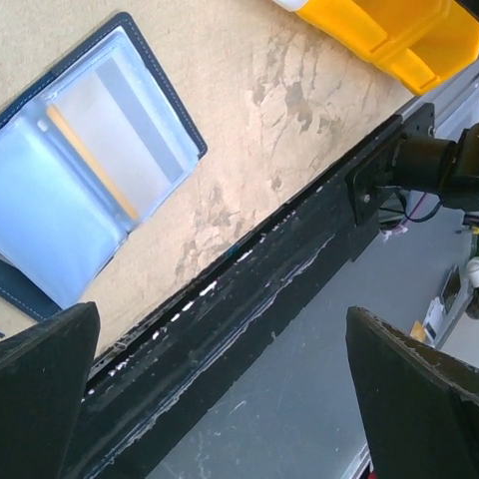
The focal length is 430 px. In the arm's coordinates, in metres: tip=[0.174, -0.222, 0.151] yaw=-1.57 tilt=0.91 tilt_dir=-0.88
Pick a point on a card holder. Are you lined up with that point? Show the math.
Card holder: at (26, 210)
Going straight down, the gripper lands at: (60, 234)
Error right in the picture ≈ -0.017 m
Error up in the picture ≈ 0.017 m
Picture right, in the arm's axes = (cos(yaw), sin(yaw)) = (cos(-1.57), sin(-1.57)) = (0.001, -1.000)
Picture up, in the arm's axes = (-sin(yaw), cos(yaw)) = (1.000, 0.001)
Move = error right × picture right + error up × picture up = -0.017 × (0.001, -1.000) + 0.017 × (1.000, 0.001) = (0.017, 0.017) m
Target = tip + move = (0.174, -0.222) + (0.017, 0.017) = (0.191, -0.205) m
Distance to move = √(0.017² + 0.017²) = 0.024 m
Lined up (within 0.02 m)? 0.024 ≥ 0.02, so no
